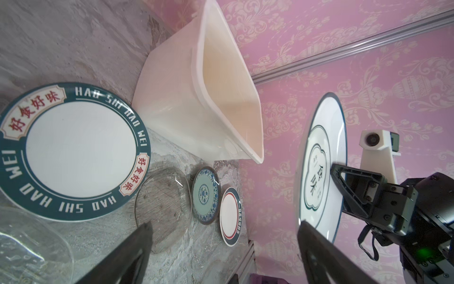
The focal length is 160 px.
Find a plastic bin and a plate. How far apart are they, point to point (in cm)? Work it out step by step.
Plastic bin: at (196, 101), depth ≈ 23.7 cm
Plate: at (76, 150), depth ≈ 22.4 cm
Gap in the image plane ≈ 18.0 cm
Depth gap = 23.7 − 22.4 = 1.3 cm
Distance = √(gap in the image plane² + depth gap²) = √(18.0² + 1.3²) = 18.0 cm
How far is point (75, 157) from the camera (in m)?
0.221
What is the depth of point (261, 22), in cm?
50.1
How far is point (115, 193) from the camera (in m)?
0.253
